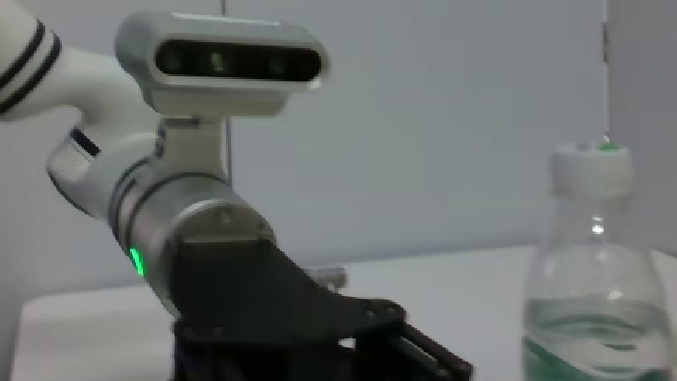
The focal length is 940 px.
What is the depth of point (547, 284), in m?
0.39
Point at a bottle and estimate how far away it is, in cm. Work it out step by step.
Position in the image: (597, 327)
Edge pixels: (525, 303), (663, 303)
Span in pixels = 663 − 525 = 138 px
Real span ≈ 5.4 cm
Depth = focal length × real span ÷ span in pixels = 940 × 5.4 ÷ 138 = 36.8 cm
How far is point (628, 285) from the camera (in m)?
0.38
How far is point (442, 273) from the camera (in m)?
0.88
